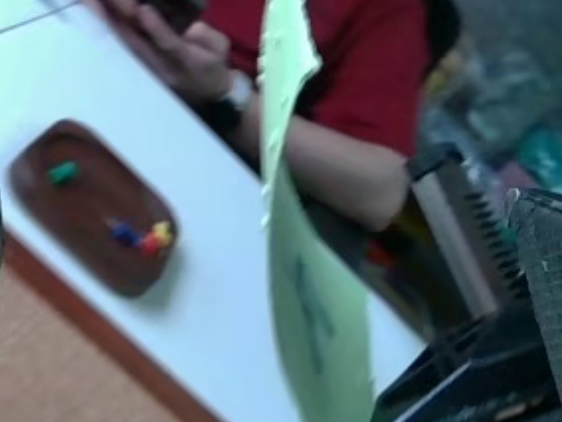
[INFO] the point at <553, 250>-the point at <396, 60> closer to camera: The point at <553, 250>.
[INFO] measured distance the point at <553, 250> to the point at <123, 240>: 300 mm.
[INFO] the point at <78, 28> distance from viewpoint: 564 mm.
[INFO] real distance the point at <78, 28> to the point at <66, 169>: 216 mm.
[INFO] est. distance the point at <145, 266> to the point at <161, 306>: 23 mm.
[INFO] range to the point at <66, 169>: 386 mm.
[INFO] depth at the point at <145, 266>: 377 mm.
